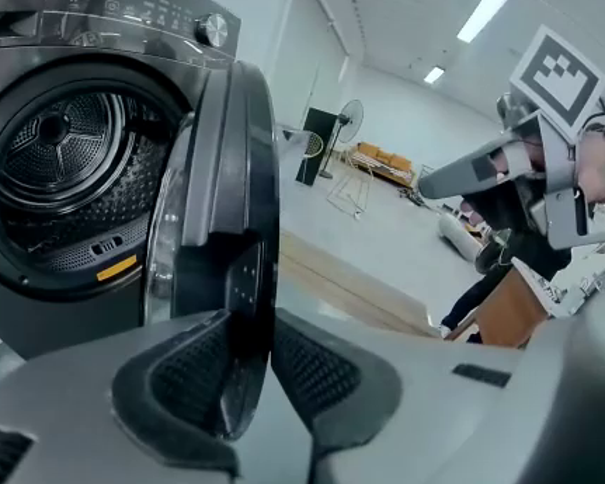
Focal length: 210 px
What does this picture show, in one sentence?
A gripper's padded jaws are at the edge of a front-loading laundry machine's door, with a bright room, a standing fan and a person in the background.
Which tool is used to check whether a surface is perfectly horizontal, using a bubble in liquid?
A spirit level
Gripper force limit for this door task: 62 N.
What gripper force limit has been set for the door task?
The gripper force limit is 62 N.
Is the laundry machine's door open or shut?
The door is open.
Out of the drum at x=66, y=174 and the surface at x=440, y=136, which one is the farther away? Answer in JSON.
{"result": "surface at x=440, y=136"}
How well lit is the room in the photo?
Brightly lit, with ceiling lights
